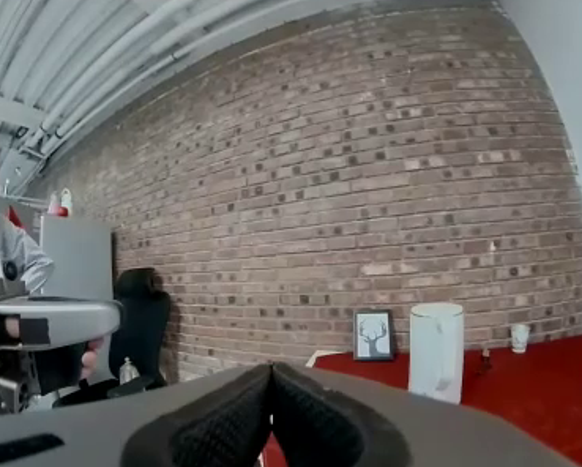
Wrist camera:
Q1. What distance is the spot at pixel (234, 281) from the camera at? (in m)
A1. 1.136 m.

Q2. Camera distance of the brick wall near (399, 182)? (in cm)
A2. 94.0 cm.

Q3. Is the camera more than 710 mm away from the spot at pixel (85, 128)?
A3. Yes.

